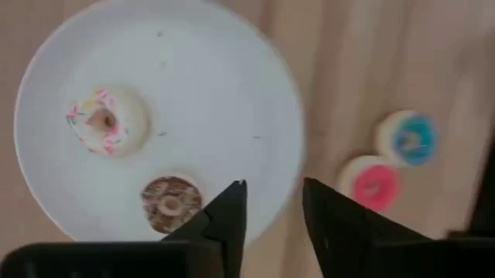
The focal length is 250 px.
Prompt: Relative to where the hand is now, is the tiny white-pink donut at (104, 123) left or right?
Response: That's left.

Prompt: Relative to where the hand is now, is the tiny brown donut at (169, 203) left or right?
Response: That's left.

Prompt: Estimate the camera's range to the tiny brown donut at (169, 203). In centimetres, please.
Response: Roughly 18.6 cm from the viewpoint.

Prompt: What's the end-effector-frame vertical offset between the gripper's line and the tiny white-pink donut at (104, 123) in centimetres?
Response: About 0.8 cm up.

Prompt: Before grasping, in my camera's picture, do I need to go up or down to point straight at the tiny brown donut at (169, 203)?
Response: The gripper should go down.

Prompt: Suppose you drive the end effector forward by 8.8 cm. Would you still come up short of the tiny white-pink donut at (104, 123)?
Response: nope

